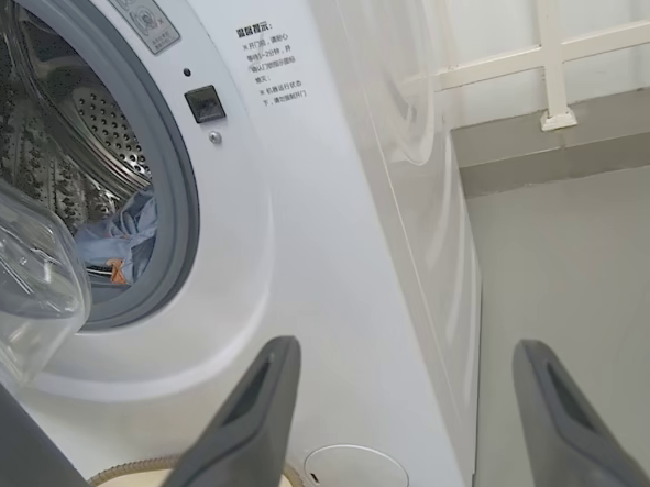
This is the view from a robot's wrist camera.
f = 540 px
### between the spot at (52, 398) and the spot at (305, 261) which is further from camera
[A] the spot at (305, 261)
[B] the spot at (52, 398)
B

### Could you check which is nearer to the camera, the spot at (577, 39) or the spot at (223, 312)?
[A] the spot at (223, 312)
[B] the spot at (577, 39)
A

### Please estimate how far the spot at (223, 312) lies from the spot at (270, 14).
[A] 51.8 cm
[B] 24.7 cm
B

